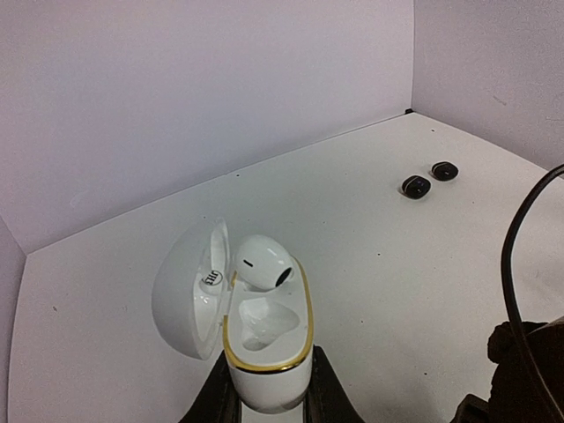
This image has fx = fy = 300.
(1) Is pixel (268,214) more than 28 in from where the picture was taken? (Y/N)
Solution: N
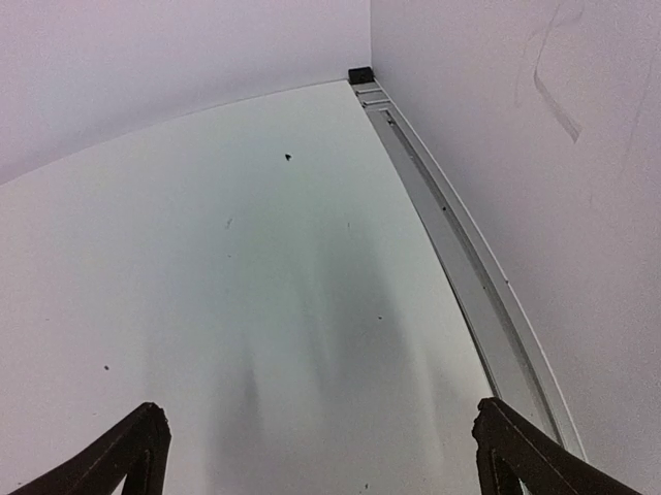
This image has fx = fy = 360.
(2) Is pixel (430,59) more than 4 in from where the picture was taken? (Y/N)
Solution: Y
